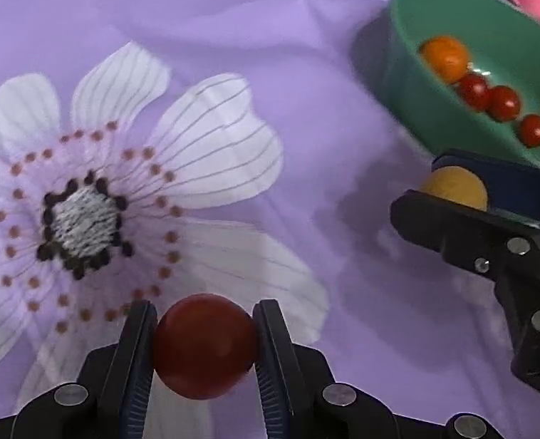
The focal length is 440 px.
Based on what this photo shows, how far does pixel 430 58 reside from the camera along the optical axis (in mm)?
321

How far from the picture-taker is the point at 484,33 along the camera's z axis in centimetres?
32.7

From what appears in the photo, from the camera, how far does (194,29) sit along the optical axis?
308mm

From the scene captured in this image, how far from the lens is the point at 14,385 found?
15.3cm

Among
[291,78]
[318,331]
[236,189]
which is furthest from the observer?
[291,78]

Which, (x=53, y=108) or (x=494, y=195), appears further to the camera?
(x=53, y=108)

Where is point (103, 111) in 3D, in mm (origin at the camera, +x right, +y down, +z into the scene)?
(-90, -59, 222)

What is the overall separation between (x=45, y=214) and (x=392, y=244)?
0.183 metres

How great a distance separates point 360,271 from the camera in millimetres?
231

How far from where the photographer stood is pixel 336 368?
201mm

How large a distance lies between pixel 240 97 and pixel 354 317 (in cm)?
13.7

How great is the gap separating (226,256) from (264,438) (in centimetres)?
9.2

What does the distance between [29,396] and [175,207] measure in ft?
0.386

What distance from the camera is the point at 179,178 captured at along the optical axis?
224mm

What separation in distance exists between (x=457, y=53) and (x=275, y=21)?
15.0 centimetres

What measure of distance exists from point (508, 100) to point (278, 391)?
12.81 inches

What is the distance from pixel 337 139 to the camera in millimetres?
252

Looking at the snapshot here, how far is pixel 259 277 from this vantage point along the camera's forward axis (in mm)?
219

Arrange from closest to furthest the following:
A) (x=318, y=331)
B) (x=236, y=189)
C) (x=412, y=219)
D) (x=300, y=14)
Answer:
1. (x=412, y=219)
2. (x=318, y=331)
3. (x=236, y=189)
4. (x=300, y=14)

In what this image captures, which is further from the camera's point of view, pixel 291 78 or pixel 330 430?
pixel 291 78

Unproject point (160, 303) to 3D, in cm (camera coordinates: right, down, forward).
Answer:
(-5.1, 4.0, 20.1)

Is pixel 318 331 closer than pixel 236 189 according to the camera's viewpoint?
Yes

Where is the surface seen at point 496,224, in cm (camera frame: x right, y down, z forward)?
(6.7, 0.2, 11.8)
